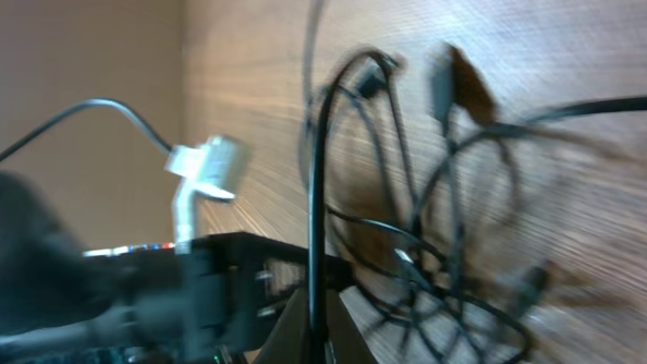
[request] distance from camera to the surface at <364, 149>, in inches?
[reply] Approximately 9.5 inches.
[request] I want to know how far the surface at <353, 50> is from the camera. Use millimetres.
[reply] Close to 246 millimetres.
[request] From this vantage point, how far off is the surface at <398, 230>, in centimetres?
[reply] Its depth is about 21.4 centimetres.
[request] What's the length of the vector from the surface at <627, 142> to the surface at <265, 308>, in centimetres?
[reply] About 17.8 centimetres apart.
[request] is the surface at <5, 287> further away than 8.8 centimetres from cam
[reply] yes
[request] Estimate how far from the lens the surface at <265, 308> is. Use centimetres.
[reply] I'd say 19.9 centimetres.
